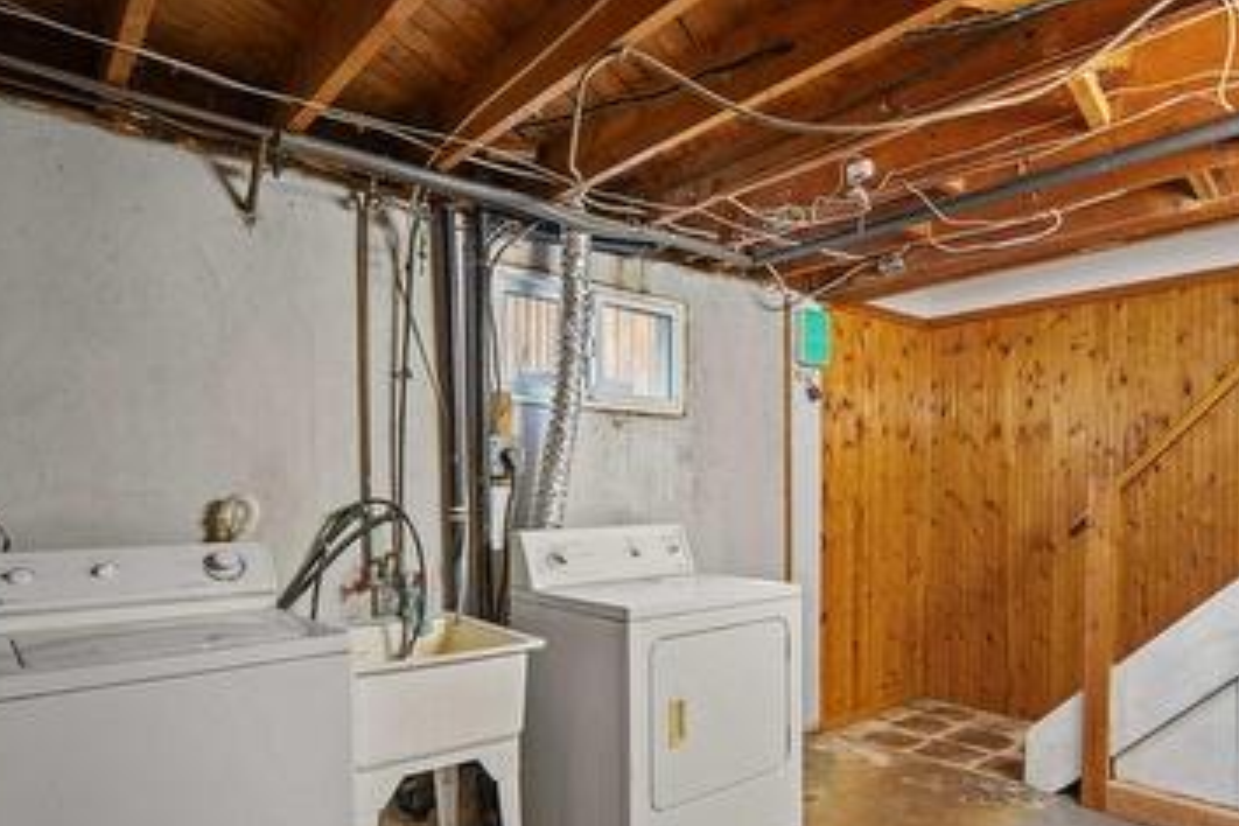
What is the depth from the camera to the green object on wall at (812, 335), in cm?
375.8
